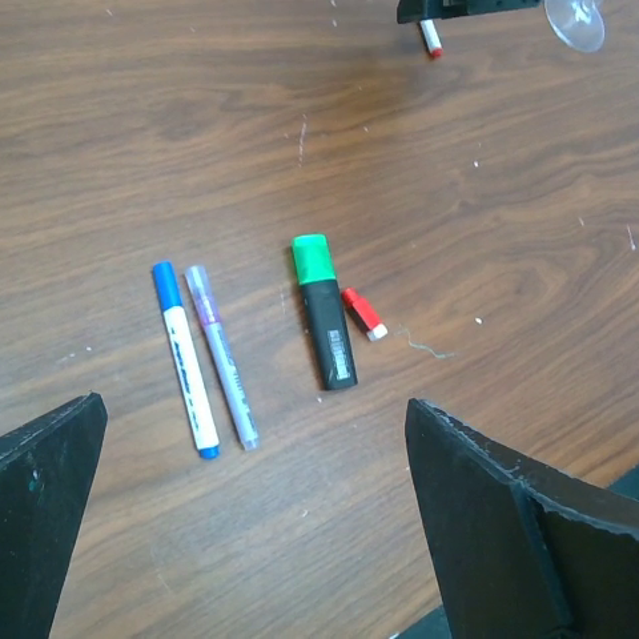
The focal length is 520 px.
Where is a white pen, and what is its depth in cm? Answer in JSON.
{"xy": [183, 349], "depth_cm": 31.4}
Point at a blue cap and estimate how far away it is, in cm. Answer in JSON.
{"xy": [164, 273], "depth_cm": 32.1}
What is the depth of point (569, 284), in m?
0.448
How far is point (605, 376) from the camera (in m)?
0.438
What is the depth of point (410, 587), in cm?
33.7
